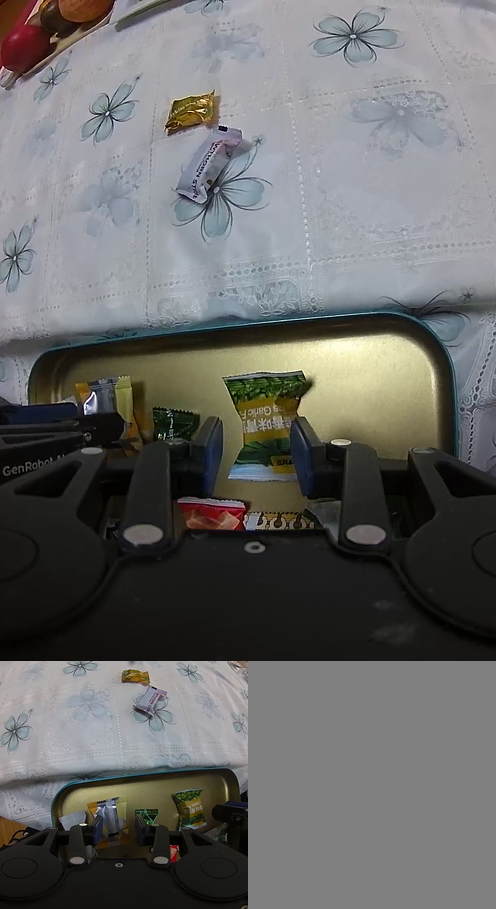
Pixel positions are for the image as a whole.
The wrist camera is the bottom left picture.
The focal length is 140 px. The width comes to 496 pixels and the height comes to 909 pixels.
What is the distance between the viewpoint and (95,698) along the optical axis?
20.6 cm

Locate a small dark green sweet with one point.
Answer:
(147, 815)

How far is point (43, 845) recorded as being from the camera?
0.220 feet

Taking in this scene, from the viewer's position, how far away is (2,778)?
0.602ft

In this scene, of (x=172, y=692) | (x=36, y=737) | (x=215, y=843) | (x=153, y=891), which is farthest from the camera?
(x=172, y=692)

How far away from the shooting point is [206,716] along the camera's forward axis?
232mm

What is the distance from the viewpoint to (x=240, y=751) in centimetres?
24.2

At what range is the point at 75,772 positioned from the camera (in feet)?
0.664

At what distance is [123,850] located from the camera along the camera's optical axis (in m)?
0.201

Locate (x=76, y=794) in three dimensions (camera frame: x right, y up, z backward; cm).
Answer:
(-6.6, -1.3, -19.3)

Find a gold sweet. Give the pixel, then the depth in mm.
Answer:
(134, 677), 201 mm

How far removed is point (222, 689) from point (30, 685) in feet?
1.512

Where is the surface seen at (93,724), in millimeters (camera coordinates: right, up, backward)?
(-48, 94, -205)

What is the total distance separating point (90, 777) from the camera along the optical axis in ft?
0.694

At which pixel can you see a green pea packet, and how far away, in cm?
(191, 810), 18.9 cm

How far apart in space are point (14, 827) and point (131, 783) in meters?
0.555

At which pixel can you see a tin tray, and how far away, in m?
[232,783], 0.207 m

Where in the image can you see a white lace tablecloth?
[99,737]

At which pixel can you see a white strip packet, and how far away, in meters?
(149, 700), 0.202 meters

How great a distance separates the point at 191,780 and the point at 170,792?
0.044 metres

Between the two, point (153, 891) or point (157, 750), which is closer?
point (153, 891)

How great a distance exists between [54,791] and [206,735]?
301 mm

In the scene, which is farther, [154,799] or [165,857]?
[154,799]
